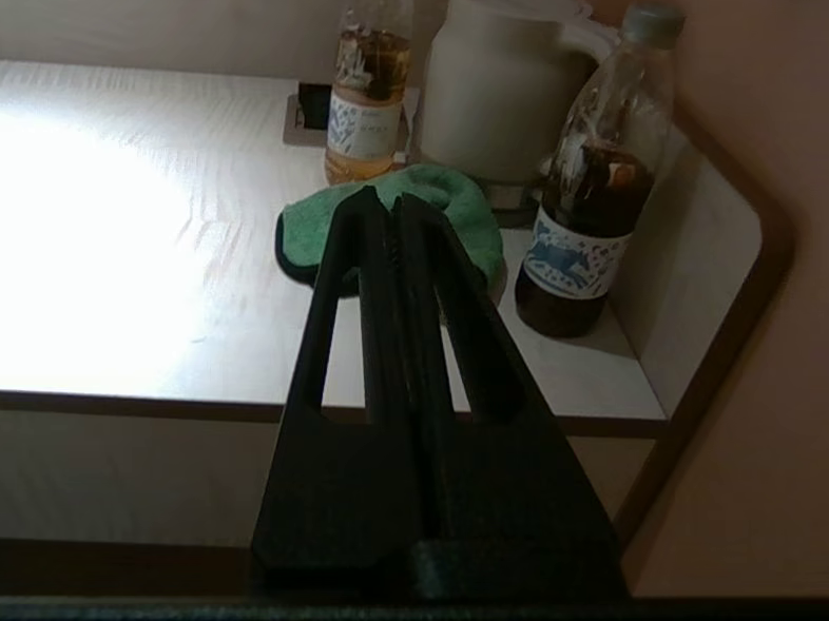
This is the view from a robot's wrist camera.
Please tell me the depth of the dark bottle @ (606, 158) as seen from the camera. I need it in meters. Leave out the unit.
0.417

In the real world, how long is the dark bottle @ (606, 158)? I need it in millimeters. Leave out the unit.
232

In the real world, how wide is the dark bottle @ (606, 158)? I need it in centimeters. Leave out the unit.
6.2

